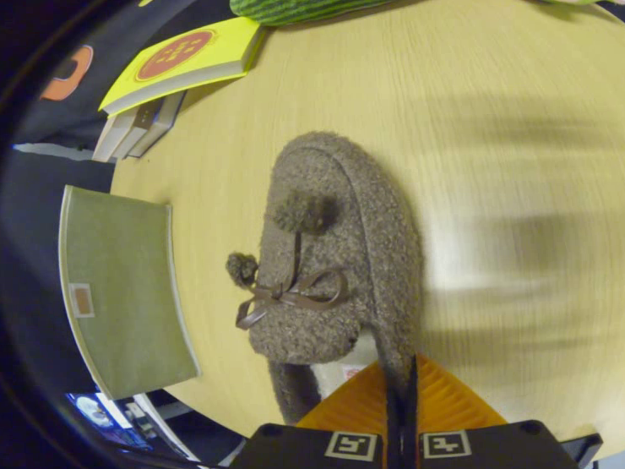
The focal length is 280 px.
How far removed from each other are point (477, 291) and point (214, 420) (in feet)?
1.486

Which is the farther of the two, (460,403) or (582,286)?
(582,286)

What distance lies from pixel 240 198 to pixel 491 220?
0.760 feet

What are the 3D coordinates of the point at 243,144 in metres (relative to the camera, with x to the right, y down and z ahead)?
(-0.083, -0.113, 0.290)

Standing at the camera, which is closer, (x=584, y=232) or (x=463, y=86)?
(x=584, y=232)

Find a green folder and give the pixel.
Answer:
(122, 299)

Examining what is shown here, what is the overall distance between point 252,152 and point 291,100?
7.3cm

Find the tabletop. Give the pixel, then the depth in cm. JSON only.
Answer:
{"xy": [568, 193], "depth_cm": 11.6}

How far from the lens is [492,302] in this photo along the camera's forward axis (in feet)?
0.459

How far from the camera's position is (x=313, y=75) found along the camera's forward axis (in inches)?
9.87

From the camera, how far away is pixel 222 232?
0.960 feet

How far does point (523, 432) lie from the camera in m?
0.043

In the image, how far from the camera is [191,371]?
32.1cm

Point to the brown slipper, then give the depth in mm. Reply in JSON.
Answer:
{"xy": [341, 252], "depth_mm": 138}

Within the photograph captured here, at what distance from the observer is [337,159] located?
155 millimetres

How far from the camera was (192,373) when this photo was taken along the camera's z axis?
1.058 feet

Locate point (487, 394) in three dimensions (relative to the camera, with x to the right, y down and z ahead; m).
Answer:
(0.111, 0.129, 0.132)

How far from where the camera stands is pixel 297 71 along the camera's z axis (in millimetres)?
267

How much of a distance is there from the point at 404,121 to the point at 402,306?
156 millimetres
